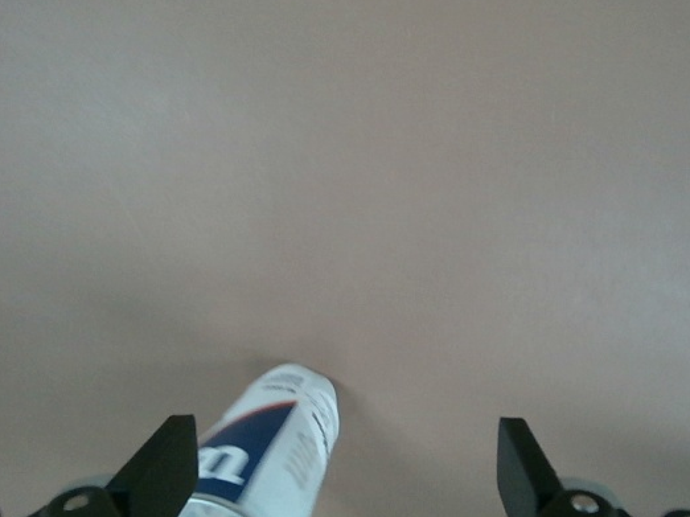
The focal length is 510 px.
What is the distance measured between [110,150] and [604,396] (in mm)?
442

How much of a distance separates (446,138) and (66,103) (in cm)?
31.4

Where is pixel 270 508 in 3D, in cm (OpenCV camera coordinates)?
(-3.3, 11.2, 23.2)

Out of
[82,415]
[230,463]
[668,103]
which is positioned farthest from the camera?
[82,415]

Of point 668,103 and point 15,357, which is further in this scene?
point 15,357

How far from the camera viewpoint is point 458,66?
40.0 cm

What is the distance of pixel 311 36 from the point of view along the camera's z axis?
414 millimetres

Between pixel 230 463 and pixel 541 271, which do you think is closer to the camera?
pixel 230 463

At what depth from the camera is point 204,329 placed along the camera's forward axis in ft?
1.377

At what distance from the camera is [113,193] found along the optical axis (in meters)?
0.430

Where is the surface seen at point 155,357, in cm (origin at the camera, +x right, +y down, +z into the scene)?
(-15.2, 8.0, 42.4)

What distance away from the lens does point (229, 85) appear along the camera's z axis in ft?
1.380

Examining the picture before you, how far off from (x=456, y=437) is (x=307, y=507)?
17.1cm

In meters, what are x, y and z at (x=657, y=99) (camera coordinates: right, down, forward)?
(0.246, -0.125, 0.383)

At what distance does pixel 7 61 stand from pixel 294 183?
0.264m

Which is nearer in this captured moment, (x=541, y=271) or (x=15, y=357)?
(x=541, y=271)

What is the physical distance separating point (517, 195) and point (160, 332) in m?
0.306

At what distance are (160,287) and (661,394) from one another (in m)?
0.404

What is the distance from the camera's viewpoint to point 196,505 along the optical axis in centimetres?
21.8

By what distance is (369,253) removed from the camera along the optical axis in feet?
1.331

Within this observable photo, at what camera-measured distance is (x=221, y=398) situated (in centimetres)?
41.8

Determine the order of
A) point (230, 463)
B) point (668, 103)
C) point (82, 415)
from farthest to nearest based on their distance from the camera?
point (82, 415) > point (668, 103) > point (230, 463)

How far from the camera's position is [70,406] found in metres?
0.432
